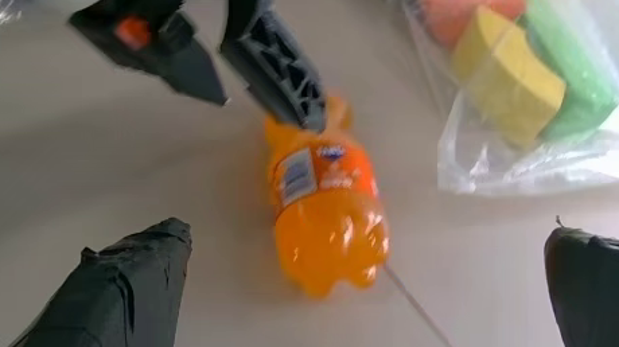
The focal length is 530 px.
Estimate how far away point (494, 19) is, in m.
0.460
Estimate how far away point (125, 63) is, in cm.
24.3
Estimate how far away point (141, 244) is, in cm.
8.6
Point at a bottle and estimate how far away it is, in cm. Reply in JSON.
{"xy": [323, 211], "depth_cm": 27.2}
